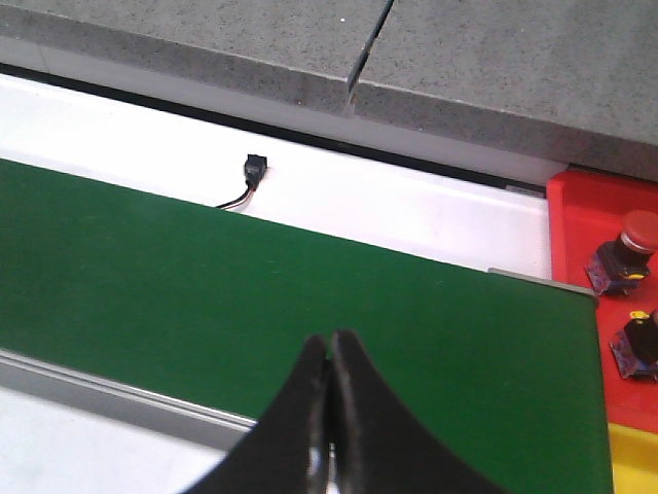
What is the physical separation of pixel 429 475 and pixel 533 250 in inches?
17.84

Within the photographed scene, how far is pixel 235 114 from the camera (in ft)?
1.841

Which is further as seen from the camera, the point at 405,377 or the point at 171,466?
the point at 171,466

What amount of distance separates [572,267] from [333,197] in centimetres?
23.1

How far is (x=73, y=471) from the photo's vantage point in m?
0.333

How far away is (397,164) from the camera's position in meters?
0.545

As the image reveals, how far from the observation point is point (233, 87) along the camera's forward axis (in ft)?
1.701

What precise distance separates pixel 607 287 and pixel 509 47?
26.2cm

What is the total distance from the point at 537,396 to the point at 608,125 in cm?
26.9

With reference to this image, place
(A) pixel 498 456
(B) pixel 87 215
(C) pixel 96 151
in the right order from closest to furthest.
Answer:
1. (A) pixel 498 456
2. (B) pixel 87 215
3. (C) pixel 96 151

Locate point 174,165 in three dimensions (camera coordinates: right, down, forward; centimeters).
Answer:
(-15.6, -7.2, 52.3)

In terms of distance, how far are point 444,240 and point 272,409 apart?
0.416 m

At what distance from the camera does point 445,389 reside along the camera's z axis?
31.2 cm

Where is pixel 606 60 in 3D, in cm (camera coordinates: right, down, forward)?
(28.9, -18.0, 52.7)

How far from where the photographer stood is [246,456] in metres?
0.069

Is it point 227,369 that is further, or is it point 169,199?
point 169,199

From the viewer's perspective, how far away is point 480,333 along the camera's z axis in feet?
1.107

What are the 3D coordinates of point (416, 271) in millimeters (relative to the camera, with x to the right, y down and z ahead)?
(66, 26, 366)

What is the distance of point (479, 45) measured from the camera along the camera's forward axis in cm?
52.8

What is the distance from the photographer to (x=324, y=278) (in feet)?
1.174

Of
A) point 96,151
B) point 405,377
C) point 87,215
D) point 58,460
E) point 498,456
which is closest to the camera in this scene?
point 498,456

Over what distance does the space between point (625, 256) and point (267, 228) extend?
11.41 inches

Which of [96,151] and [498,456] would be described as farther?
[96,151]
